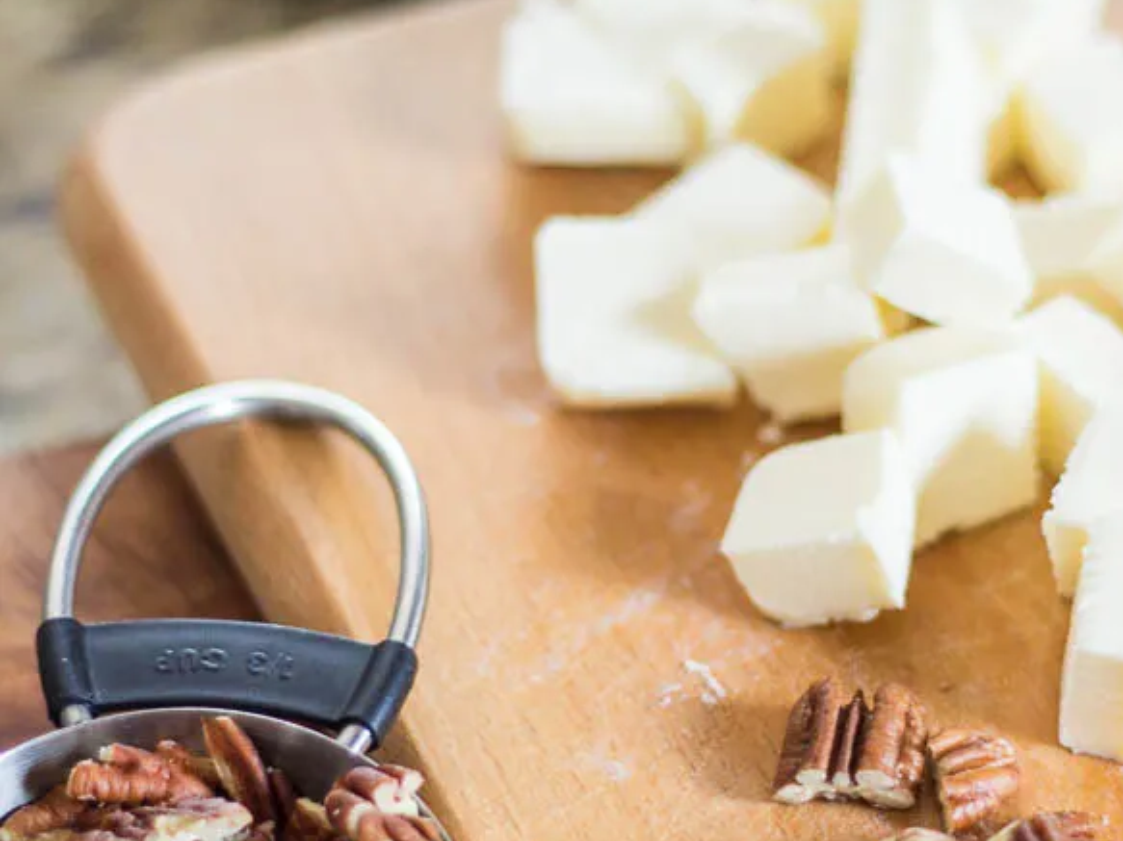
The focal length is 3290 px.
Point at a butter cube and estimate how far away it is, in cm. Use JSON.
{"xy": [915, 85], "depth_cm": 48.2}
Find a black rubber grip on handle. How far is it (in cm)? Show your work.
Pixel: (222, 670)
Edge pixels: (37, 659), (411, 682)
Apparent size = √((411 - 37)² + (682 - 659)²) = 375 px
True size ≈ 4.6 cm
Depth = focal length × true size / apparent size = 3290 × 4.6 / 375 = 40.4 cm
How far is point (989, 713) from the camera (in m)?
0.42
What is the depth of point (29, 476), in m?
0.46
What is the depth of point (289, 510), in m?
0.45
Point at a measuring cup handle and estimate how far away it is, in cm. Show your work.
Pixel: (230, 645)
Edge pixels: (37, 641), (426, 547)
Apparent size = √((426 - 37)² + (641 - 547)²) = 400 px
True size ≈ 5.0 cm
Depth = focal length × true size / apparent size = 3290 × 5.0 / 400 = 41.1 cm
